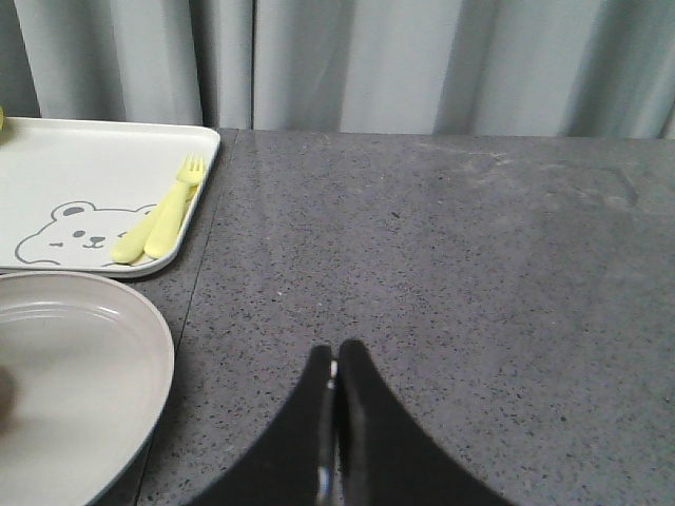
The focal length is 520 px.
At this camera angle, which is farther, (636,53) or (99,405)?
(636,53)

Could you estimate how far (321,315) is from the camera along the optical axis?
1.232 ft

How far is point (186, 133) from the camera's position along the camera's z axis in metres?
0.595

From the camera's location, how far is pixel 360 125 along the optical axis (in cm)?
67.0

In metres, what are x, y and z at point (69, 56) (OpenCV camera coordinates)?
(-0.303, -0.211, 0.599)

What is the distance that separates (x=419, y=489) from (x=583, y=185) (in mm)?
575

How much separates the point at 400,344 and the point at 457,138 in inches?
14.72

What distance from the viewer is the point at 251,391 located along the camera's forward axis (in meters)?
0.318

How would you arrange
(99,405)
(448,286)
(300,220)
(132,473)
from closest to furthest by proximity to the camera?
1. (132,473)
2. (99,405)
3. (448,286)
4. (300,220)

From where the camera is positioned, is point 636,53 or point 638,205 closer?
point 638,205

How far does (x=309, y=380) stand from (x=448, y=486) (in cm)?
3.7

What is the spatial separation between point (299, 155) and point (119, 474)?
0.408m

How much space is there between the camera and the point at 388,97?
64.7 centimetres

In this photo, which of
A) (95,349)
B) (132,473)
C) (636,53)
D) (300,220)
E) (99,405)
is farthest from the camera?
(636,53)

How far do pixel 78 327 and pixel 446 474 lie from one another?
34.2 centimetres

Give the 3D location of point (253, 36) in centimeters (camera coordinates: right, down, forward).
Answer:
(-9.1, -23.1, 59.2)

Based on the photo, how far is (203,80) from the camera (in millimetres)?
627

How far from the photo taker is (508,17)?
0.609 m

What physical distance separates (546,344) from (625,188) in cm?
29.3

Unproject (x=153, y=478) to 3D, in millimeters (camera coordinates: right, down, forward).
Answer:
(-93, 123, 271)

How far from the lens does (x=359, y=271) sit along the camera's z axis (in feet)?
1.382

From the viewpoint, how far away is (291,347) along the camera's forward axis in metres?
0.349

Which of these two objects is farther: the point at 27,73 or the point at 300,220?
the point at 27,73
